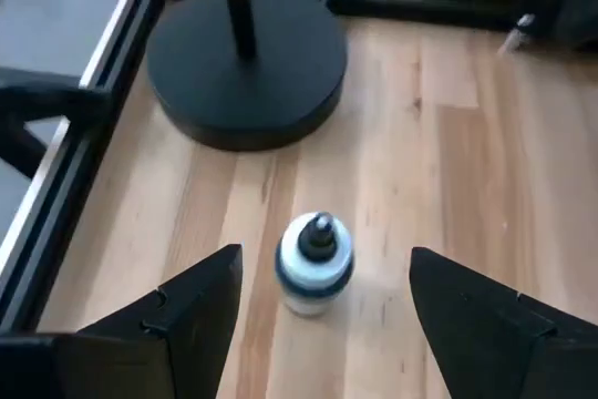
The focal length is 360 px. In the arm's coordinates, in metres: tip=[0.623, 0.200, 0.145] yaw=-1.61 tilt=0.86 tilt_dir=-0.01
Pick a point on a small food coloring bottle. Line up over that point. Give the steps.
Small food coloring bottle: pixel (315, 264)
Where the gripper would land: (324, 334)
Gap right in the image ≈ -0.006 m
Gap up in the image ≈ 0.014 m
Image right, in the arm's axes = (cos(yaw), sin(yaw)) = (cos(-1.61), sin(-1.61)) = (-0.039, -0.999)
Image up, in the arm's axes = (-sin(yaw), cos(yaw)) = (0.999, -0.039)
Move = gap right × image right + gap up × image up = -0.006 × (-0.039, -0.999) + 0.014 × (0.999, -0.039) = (0.014, 0.005) m
New position = tip + move = (0.623, 0.200) + (0.014, 0.005) = (0.637, 0.205) m
Distance to move = √(0.014² + 0.005²) = 0.015 m
Lined up to begin with (within 0.02 m)? 0.015 < 0.02, so yes
